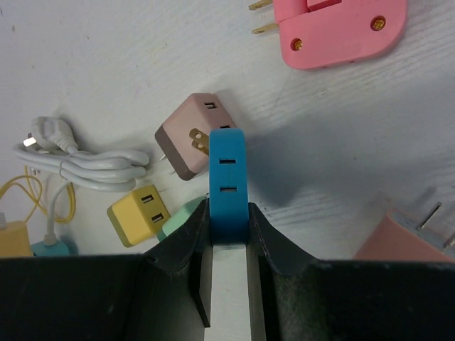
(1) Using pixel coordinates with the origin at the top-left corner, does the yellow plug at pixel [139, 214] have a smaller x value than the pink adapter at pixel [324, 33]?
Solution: yes
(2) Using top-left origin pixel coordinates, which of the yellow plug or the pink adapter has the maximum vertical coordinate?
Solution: the yellow plug
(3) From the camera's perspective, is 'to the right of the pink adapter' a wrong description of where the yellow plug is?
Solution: yes
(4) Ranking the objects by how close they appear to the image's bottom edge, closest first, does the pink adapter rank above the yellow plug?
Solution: no
